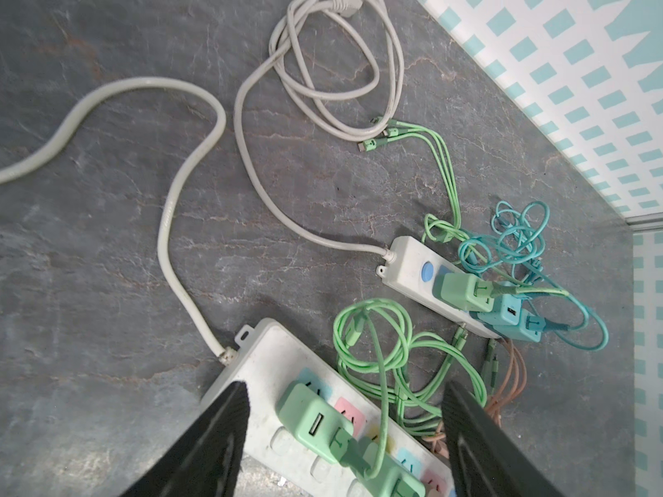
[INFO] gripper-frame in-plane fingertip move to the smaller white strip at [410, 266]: right 7.4 cm, down 6.6 cm
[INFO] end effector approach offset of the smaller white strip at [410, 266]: 18.7 cm
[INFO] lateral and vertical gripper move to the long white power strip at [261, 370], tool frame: left 5.9 cm, down 8.7 cm
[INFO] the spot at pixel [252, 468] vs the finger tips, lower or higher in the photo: lower
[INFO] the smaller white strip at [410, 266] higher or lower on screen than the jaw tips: higher
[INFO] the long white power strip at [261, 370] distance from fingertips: 13.5 cm
